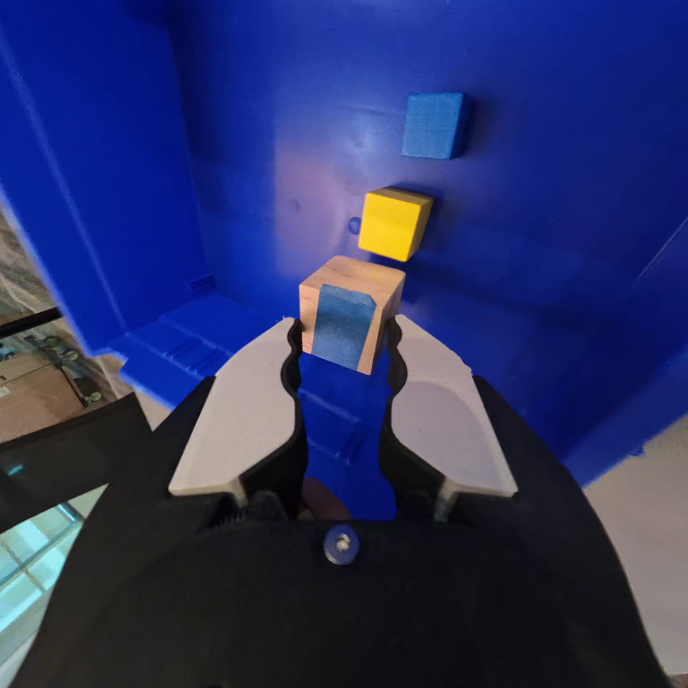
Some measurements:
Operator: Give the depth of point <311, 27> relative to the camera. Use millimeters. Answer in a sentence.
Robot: From the lens, point <311, 27> is about 130mm away.
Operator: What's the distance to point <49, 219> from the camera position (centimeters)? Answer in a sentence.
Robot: In camera coordinates, point <49, 219> has a depth of 15.4cm.
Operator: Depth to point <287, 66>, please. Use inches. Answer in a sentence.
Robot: The z-distance from the camera to point <287, 66> is 5.6in.
